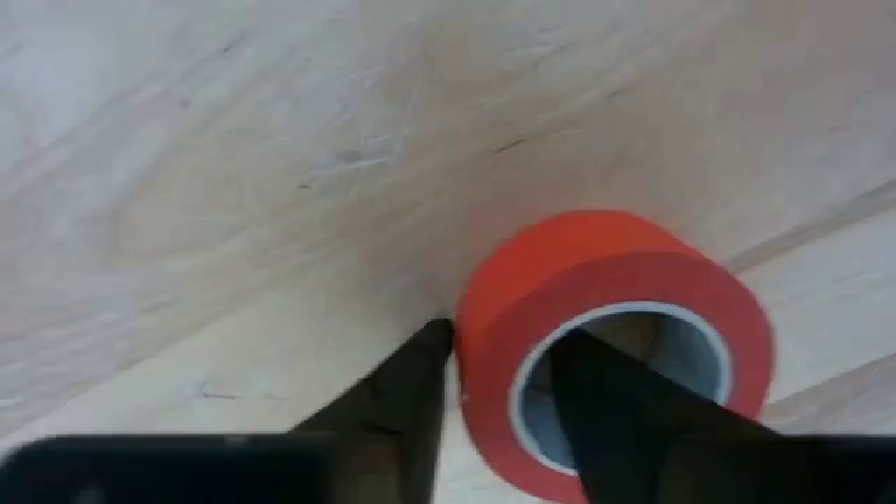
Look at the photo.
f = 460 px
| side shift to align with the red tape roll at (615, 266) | Right: 15 mm |
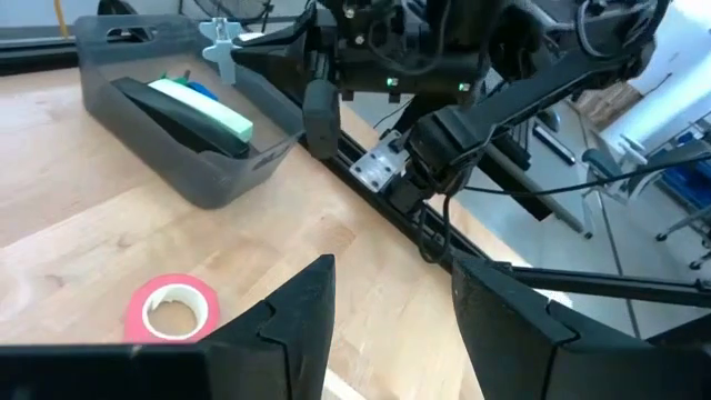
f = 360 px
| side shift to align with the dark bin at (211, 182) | Left: 145 mm |
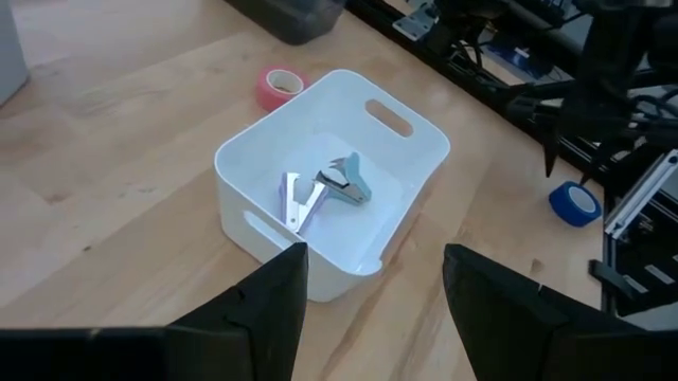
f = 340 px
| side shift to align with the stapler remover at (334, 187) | Left: 18 mm |
